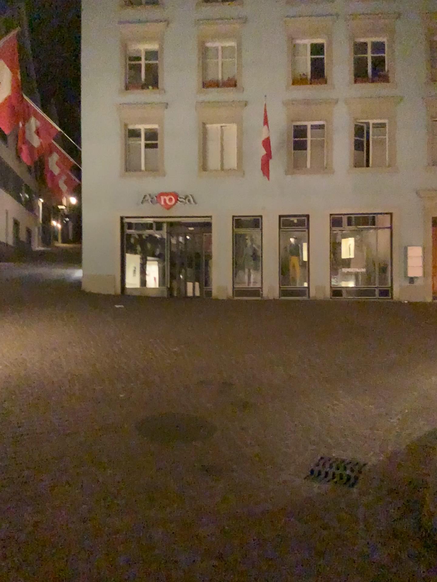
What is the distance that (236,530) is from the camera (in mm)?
2707

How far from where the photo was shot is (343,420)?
4.51m

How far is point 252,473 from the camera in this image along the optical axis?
11.3ft

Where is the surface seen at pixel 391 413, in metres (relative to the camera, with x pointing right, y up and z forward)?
(1.65, -1.23, 4.59)

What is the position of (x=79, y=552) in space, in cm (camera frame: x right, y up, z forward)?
(-70, -137, 247)

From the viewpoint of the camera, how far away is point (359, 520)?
2834mm

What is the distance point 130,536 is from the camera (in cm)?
261

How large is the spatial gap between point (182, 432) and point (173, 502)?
1172 millimetres

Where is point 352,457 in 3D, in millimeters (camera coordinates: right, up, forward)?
(1056, -1347, 3781)

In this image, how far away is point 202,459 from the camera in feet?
11.9

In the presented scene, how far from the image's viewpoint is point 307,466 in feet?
11.8

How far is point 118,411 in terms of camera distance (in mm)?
4590

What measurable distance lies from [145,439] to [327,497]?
156 centimetres

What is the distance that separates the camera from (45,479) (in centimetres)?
320
